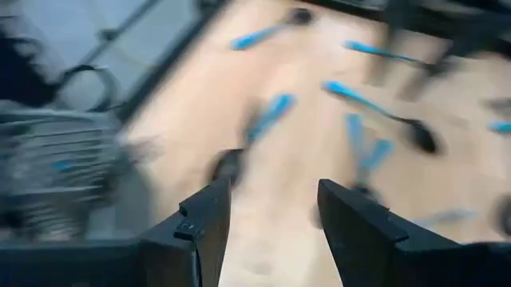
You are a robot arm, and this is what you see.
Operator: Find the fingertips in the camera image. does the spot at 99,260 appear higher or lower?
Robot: lower
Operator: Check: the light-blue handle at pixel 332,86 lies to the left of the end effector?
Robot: no
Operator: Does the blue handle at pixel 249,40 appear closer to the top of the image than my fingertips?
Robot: yes
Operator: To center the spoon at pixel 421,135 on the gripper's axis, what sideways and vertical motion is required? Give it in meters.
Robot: 0.234 metres to the right; 0.060 metres down
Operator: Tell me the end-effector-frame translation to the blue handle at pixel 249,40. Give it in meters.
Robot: 0.027 metres to the left; 0.077 metres up; 0.421 metres forward
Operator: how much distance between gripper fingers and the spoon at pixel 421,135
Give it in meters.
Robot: 0.364 metres
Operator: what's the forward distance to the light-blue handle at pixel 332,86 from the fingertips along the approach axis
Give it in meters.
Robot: 0.339 metres
